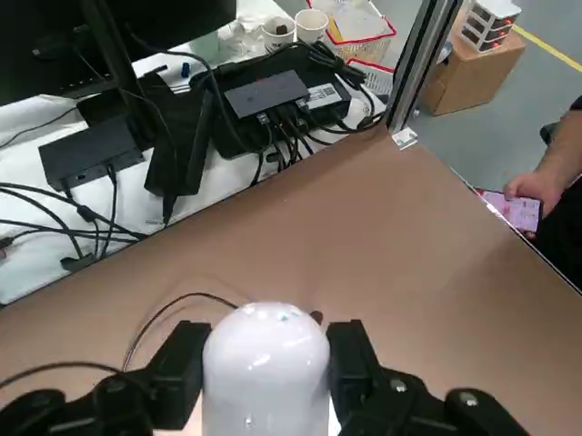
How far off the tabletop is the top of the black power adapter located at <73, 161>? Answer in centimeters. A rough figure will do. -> 3 cm.
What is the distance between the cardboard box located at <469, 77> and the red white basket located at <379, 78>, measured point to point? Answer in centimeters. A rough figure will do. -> 45 cm.
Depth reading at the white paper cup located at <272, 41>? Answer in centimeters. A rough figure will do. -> 72 cm.
